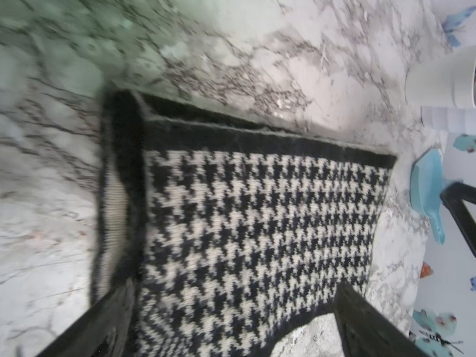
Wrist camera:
For the fingertips to be even with the cloth seen at (x=250, y=222), the arm must advance 87 millimetres.
The arm's lateral step to align the jaws with the cloth seen at (x=250, y=222) is 20 millimetres to the right.
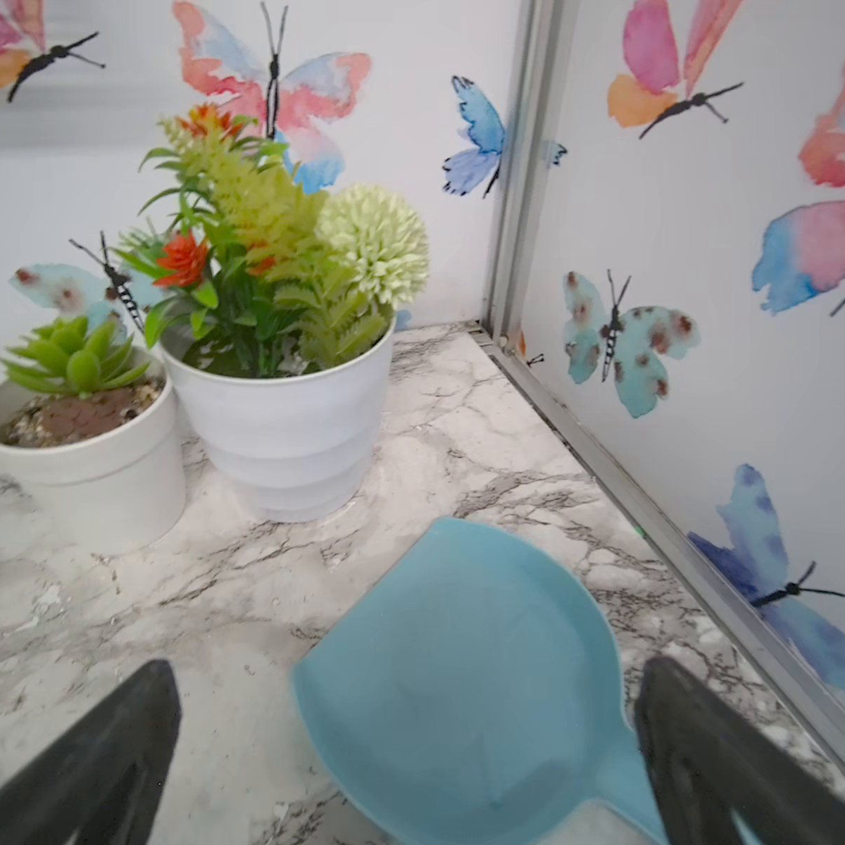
For the fingertips to be even with the blue scoop seen at (x=486, y=601), the arm must advance 128 millimetres.
The arm's lateral step to align the jaws with the blue scoop seen at (x=486, y=601) is 48 millimetres to the right.
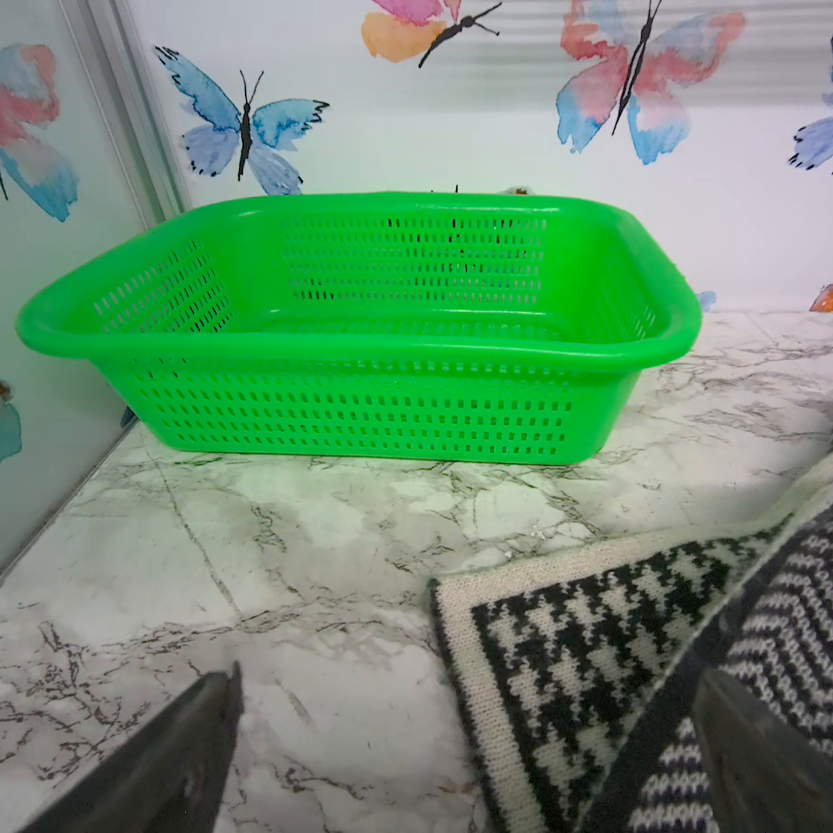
For the fingertips to be even with the basket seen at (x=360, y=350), the arm must advance 147 millimetres.
The arm's lateral step to align the jaws with the basket is 44 millimetres to the left.
